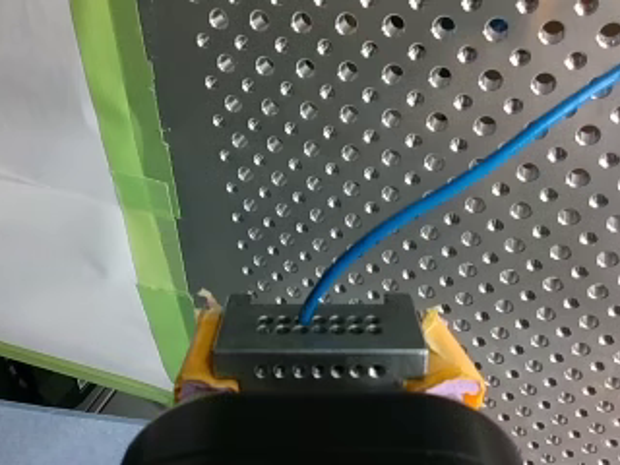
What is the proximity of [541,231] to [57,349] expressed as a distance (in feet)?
1.403

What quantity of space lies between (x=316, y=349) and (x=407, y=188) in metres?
0.190

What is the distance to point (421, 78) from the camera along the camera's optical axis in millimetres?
249

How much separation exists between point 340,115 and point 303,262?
0.099 meters

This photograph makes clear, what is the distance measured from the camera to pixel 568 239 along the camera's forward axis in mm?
269

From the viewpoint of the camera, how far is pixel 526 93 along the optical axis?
0.237 metres

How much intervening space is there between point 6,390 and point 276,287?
78.5cm

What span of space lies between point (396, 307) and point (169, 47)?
0.215 metres

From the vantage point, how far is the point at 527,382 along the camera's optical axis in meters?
0.331

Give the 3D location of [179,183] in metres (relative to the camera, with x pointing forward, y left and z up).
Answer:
(0.338, 0.076, 0.028)

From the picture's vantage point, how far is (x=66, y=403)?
3.345 feet

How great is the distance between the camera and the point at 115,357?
0.487 meters

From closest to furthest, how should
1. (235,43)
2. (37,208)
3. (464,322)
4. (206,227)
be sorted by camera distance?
(235,43), (464,322), (206,227), (37,208)

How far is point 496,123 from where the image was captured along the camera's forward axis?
0.817ft

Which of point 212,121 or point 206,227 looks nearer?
point 212,121

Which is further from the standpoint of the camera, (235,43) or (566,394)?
(566,394)

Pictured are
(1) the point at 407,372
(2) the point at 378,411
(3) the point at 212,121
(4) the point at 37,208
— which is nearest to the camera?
(2) the point at 378,411

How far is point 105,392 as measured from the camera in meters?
1.057

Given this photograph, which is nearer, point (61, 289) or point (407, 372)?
point (407, 372)

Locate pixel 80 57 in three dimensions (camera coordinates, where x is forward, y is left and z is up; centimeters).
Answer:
(31.0, 12.1, 9.2)

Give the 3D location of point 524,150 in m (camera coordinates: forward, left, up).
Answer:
(0.252, -0.092, 0.035)

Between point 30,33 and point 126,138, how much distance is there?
2.84 inches

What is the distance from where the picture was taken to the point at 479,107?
0.248 metres
